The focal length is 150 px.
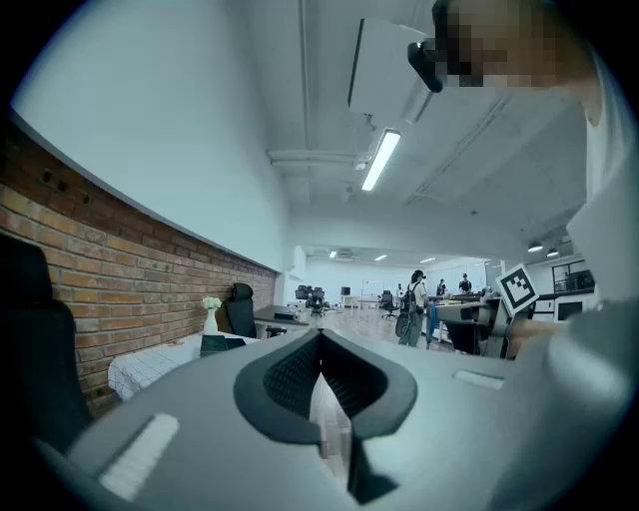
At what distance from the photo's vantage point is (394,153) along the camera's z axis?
6.882ft

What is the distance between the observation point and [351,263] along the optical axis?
20.110 feet

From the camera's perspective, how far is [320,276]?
6082mm

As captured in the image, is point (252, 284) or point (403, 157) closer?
point (252, 284)

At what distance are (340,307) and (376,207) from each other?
4.155 meters

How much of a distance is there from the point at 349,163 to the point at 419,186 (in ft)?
6.914

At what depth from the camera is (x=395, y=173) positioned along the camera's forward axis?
2577 millimetres

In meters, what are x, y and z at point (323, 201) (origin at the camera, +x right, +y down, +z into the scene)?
(0.130, -1.325, 3.569)

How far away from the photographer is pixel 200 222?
2.509 ft

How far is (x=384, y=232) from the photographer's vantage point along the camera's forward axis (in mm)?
3426

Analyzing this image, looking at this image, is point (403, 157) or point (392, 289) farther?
point (392, 289)

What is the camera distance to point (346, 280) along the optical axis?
19.655 ft

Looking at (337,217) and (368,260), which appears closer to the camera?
(337,217)

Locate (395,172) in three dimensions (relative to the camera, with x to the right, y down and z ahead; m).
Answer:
(1.517, -1.632, 2.552)

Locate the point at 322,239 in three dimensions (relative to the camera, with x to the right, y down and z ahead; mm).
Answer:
(96, -358, 3355)

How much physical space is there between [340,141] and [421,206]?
120.31 inches

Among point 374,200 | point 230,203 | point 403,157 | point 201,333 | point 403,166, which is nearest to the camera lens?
point 201,333

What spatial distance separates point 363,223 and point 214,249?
3.134 metres

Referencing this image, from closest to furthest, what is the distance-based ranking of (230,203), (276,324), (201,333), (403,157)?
1. (201,333)
2. (230,203)
3. (276,324)
4. (403,157)

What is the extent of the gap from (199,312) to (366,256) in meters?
5.482

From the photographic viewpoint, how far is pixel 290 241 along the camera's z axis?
10.913 ft

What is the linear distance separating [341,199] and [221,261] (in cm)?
305.2

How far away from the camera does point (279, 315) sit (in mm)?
1783
